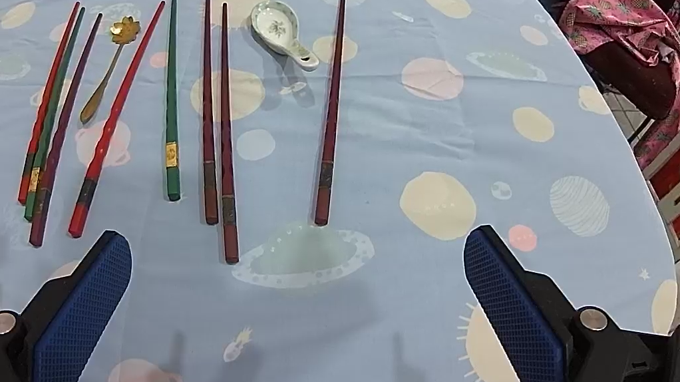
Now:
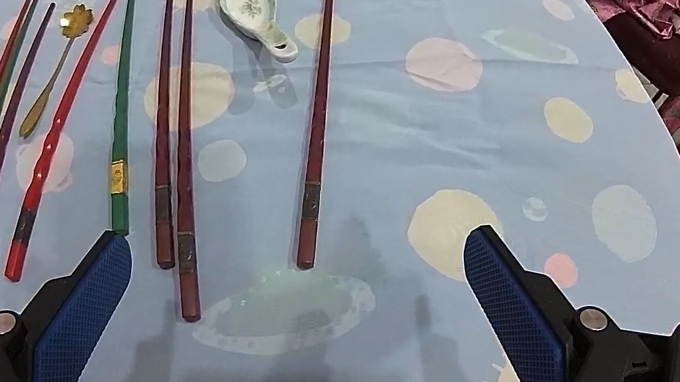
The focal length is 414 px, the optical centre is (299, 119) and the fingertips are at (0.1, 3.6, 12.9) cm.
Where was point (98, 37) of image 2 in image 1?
[146, 45]
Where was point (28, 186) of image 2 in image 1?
[90, 160]
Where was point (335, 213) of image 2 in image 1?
[344, 186]
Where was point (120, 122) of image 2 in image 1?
[171, 113]
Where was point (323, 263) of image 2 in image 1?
[334, 221]
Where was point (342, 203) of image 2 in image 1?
[349, 178]
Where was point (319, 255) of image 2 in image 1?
[331, 215]
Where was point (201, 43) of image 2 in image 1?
[236, 54]
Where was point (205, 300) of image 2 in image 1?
[242, 247]
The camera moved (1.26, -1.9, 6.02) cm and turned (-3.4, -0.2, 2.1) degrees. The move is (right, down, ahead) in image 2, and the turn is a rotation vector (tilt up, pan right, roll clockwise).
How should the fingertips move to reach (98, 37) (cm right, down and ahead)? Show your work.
Same point in image 1: (146, 45)
Lens distortion: too large to triangulate
Estimated depth ≈ 26.7 cm
Right of the camera ≈ -14.4 cm
Down from the camera ≈ -5.9 cm
From the fingertips = (right, down, depth) − fingertips = (-14.4, -5.9, 26.7) − (0.1, 3.6, 12.9) = (-14.5, -9.5, 13.8) cm
If I closed now, would that point be between the fingertips? no
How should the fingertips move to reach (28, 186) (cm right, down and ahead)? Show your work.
Same point in image 1: (90, 160)
Lens distortion: too large to triangulate
Estimated depth ≈ 19.5 cm
Right of the camera ≈ -15.4 cm
Down from the camera ≈ 3.8 cm
From the fingertips = (right, down, depth) − fingertips = (-15.4, 3.8, 19.5) − (0.1, 3.6, 12.9) = (-15.5, 0.2, 6.6) cm
If I closed now, would that point be between the fingertips? no
